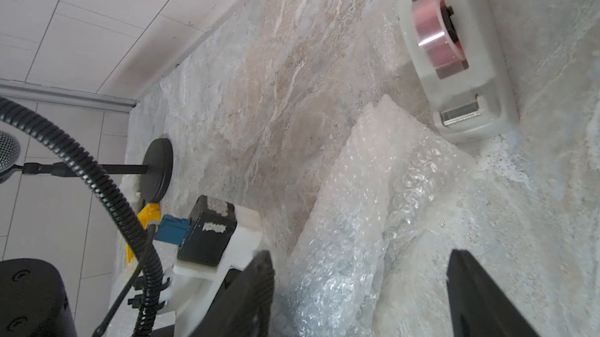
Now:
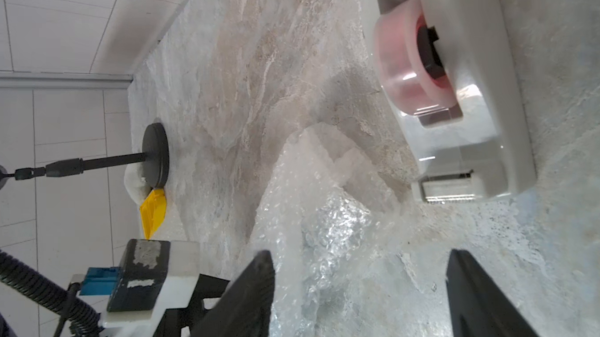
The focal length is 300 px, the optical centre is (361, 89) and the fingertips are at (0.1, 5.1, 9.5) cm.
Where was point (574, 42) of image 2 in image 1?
[537, 26]
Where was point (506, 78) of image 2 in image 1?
[496, 49]
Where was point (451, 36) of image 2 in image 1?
[462, 12]
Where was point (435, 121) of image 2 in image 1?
[450, 75]
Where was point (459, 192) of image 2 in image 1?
[468, 113]
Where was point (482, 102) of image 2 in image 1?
[482, 56]
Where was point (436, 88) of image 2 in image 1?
[454, 45]
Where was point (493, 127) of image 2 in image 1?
[491, 72]
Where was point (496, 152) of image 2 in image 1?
[493, 87]
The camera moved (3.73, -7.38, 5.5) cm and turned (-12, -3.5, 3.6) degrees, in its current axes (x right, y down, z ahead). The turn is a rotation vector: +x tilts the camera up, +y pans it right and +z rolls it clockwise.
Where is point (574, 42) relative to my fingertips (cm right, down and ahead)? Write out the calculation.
Match in image 1: (537, 26)
Lens distortion: small
Corrected for the turn = (537, 26) rotated by (12, 3.5, -3.6) degrees = (570, -61)
Parallax in y = -61 − 42 = -103 px
Pixels from centre = -61 − 89 = -150 px
Depth = (focal length × move down − pixels from centre × move ahead) / parallax = (300 × (-7.38) − (-150) × 5.5) / (-103) = (-2214 − (-825)) / (-103) = -1389 / (-103) = 13.5 cm
Right of the camera = (x − centre x) × depth / focal length = (574 − 361) × 13.5 / 300 = 9.6 cm
Down from the camera = (y − centre y) × depth / focal length = (42 − 89) × 13.5 / 300 = -2.1 cm
Offset = (right, down, depth) − fingertips = (9.6, -2.1, 13.5) − (0.1, 5.1, 9.5) = (9.5, -7.2, 4.0) cm
Would closing now pinch that exact spot? no
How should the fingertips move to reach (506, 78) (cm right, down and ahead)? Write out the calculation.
Match in image 1: (496, 49)
Lens distortion: small
Corrected for the turn = (496, 49) rotated by (12, 3.5, -3.6) degrees = (522, -30)
Parallax in y = -30 − 78 = -108 px
Pixels from centre = -30 − 89 = -119 px
Depth = (focal length × move down − pixels from centre × move ahead) / parallax = (300 × (-7.38) − (-119) × 5.5) / (-108) = (-2214 − (-654.5)) / (-108) = -1559.5 / (-108) = 14.4 cm
Right of the camera = (x − centre x) × depth / focal length = (506 − 361) × 14.4 / 300 = 7.0 cm
Down from the camera = (y − centre y) × depth / focal length = (78 − 89) × 14.4 / 300 = -0.5 cm
Offset = (right, down, depth) − fingertips = (7.0, -0.5, 14.4) − (0.1, 5.1, 9.5) = (6.9, -5.6, 4.9) cm
Would closing now pinch that exact spot? no
